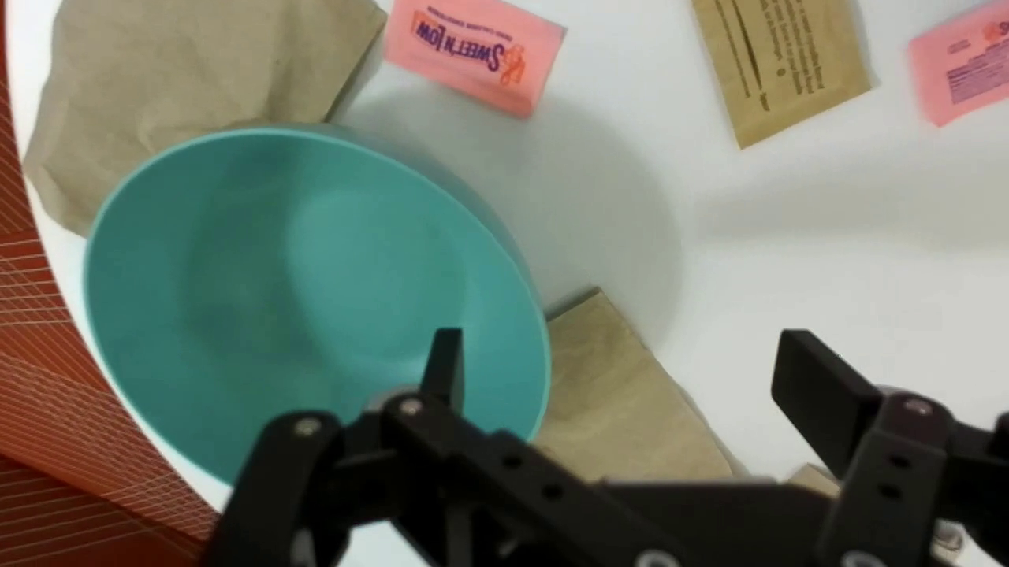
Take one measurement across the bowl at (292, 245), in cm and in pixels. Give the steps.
Real size ≈ 15.8 cm
Opposite edges: (91, 329), (523, 262)
Size in pixels = √((523 - 91)² + (329 - 262)²) = 437 px
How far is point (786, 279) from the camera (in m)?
0.251
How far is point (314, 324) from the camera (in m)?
0.274
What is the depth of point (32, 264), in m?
0.604
